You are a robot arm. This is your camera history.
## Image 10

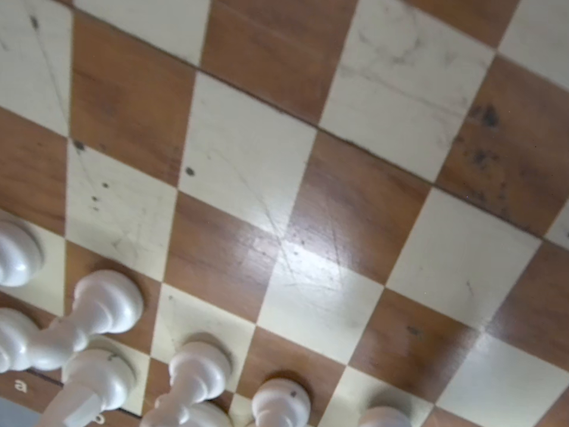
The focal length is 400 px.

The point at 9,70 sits 4.1 in from the camera.
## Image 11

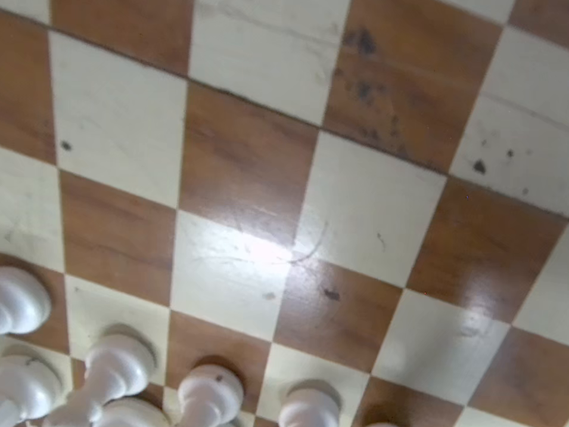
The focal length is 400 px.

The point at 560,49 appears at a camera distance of 2.4 in.
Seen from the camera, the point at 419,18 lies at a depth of 2.6 in.
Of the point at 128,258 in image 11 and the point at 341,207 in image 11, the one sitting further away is the point at 128,258 in image 11.
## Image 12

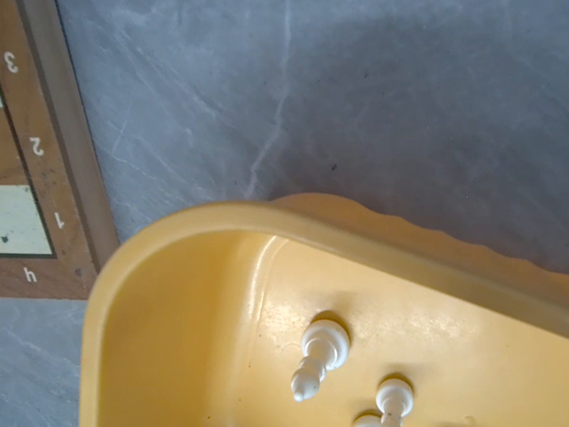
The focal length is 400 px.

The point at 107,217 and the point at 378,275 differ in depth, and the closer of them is the point at 378,275.
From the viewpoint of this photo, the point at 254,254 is 6.4 in away.
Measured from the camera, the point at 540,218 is 5.0 in away.
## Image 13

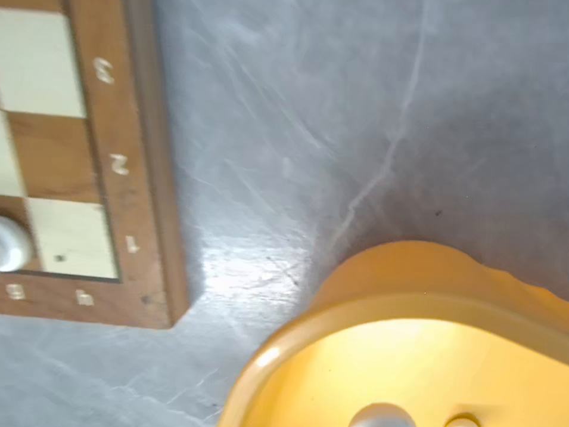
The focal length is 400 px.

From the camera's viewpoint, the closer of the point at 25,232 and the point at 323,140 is the point at 323,140.
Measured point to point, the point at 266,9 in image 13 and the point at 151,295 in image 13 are 3.9 in apart.
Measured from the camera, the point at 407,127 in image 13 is 5.1 in away.
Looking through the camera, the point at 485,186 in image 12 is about 5.1 in away.
